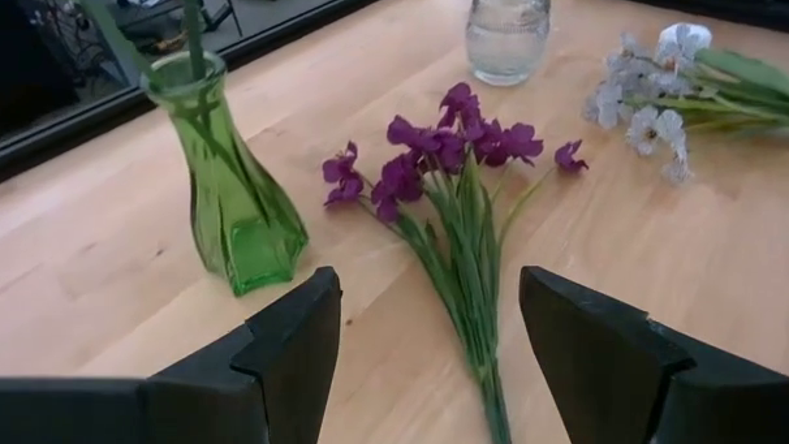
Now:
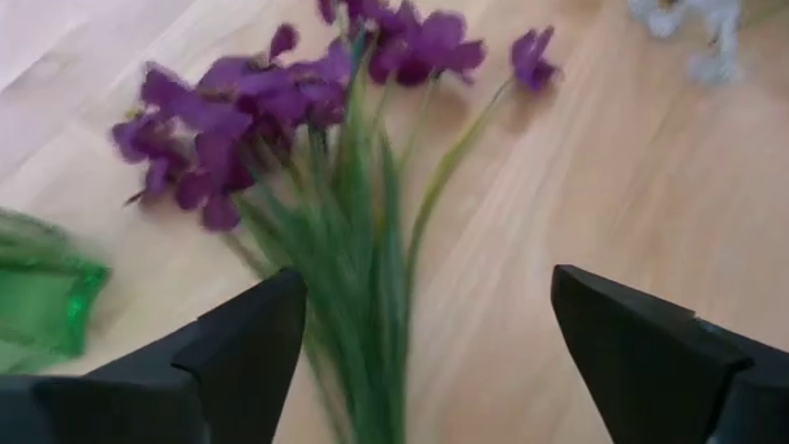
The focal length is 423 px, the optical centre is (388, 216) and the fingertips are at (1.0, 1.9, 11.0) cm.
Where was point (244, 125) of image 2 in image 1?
[413, 161]
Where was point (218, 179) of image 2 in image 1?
[390, 190]
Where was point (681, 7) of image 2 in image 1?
[656, 139]
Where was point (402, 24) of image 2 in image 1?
[493, 131]
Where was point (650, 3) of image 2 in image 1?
[638, 138]
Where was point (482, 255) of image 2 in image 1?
[540, 254]
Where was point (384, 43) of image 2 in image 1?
[483, 139]
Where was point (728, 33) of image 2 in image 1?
[681, 151]
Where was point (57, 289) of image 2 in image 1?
[282, 241]
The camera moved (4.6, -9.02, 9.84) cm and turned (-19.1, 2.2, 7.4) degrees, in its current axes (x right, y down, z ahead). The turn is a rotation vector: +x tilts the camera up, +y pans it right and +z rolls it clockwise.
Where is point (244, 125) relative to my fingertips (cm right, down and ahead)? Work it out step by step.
In image 1: (413, 161)
Lens distortion: small
Without the rotation = (413, 161) rotated by (19.1, -2.2, -7.4) degrees = (381, 3)
Shift in x = 381 - 244 = 137 px
Pixels from centre = 381 - 388 = -7 px
Depth = (focal length × move right - pixels from centre × move ahead) / shift = (423 × 4.6 - (-7) × 9.84) / 137 = (1945.8 - (-68.88)) / 137 = 2014.68 / 137 = 14.7 cm
Right of the camera = (x - centre x) × depth / focal length = (244 - 388) × 14.7 / 423 = -5.0 cm
Down from the camera = (y - centre y) × depth / focal length = (125 - 216) × 14.7 / 423 = -3.2 cm
Offset = (right, down, depth) - fingertips = (-5.0, -3.2, 14.7) - (1.0, 1.9, 11.0) = (-6.0, -5.1, 3.7) cm
Between the fingers? no
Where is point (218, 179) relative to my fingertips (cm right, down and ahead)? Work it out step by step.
In image 1: (390, 190)
Lens distortion: small
Without the rotation = (390, 190) rotated by (19.1, -2.2, -7.4) degrees = (360, 41)
Shift in x = 360 - 218 = 142 px
Pixels from centre = 360 - 388 = -28 px
Depth = (focal length × move right - pixels from centre × move ahead) / shift = (423 × 4.6 - (-28) × 9.84) / 142 = (1945.8 - (-275.52)) / 142 = 2221.32 / 142 = 15.6 cm
Right of the camera = (x - centre x) × depth / focal length = (218 - 388) × 15.6 / 423 = -6.3 cm
Down from the camera = (y - centre y) × depth / focal length = (179 - 216) × 15.6 / 423 = -1.4 cm
Offset = (right, down, depth) - fingertips = (-6.3, -1.4, 15.6) - (1.0, 1.9, 11.0) = (-7.3, -3.3, 4.6) cm
Between the fingers? no
